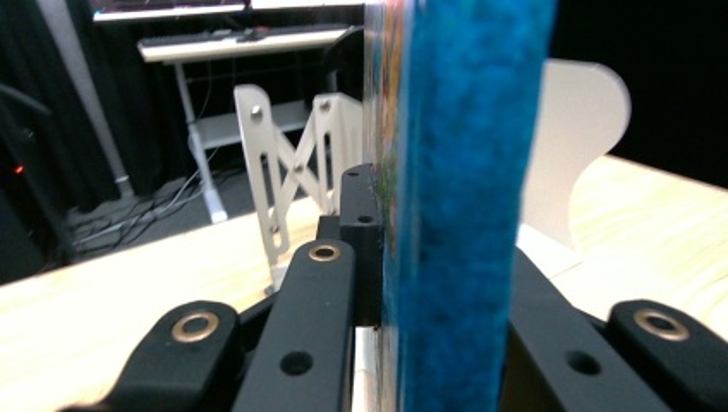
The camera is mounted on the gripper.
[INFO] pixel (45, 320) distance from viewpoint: 0.311 m.
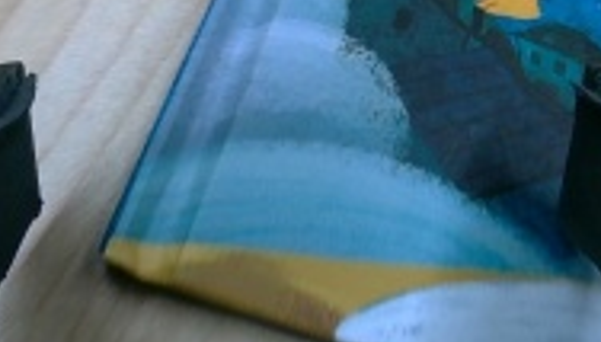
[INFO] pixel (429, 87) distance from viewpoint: 0.110 m.
